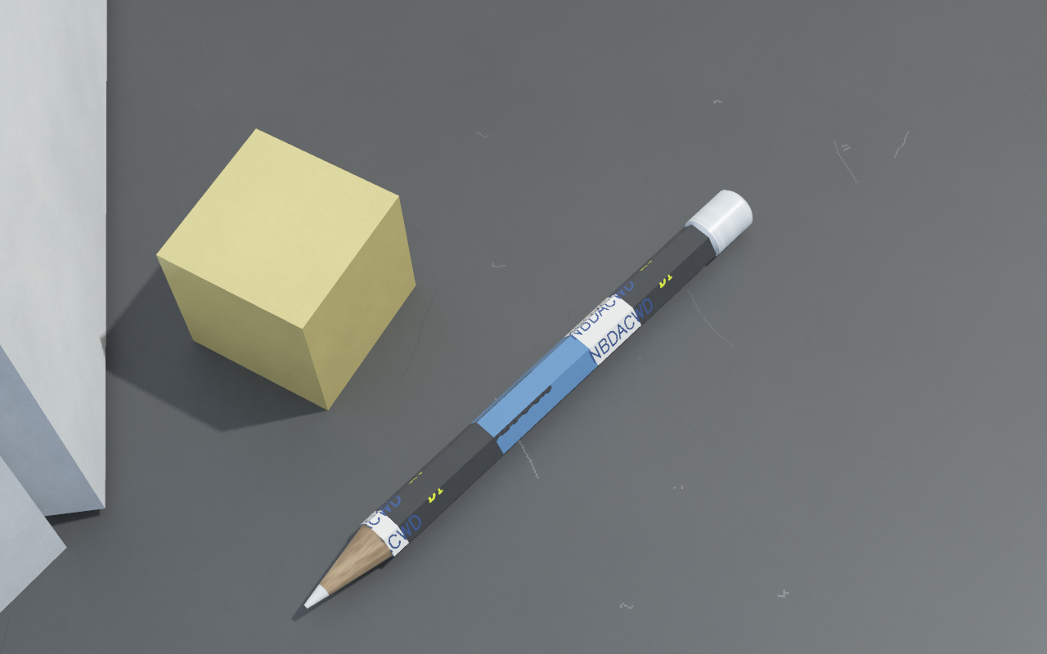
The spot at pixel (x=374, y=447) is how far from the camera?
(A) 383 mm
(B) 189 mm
(A) 383 mm
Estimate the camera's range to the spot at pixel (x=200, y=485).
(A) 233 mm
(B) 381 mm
(B) 381 mm
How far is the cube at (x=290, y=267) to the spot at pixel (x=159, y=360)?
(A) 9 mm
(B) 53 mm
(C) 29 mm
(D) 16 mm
(B) 53 mm
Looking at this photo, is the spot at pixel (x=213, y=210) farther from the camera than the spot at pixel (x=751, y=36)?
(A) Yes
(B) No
(B) No
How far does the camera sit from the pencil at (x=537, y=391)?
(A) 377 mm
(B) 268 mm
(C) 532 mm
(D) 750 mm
(A) 377 mm
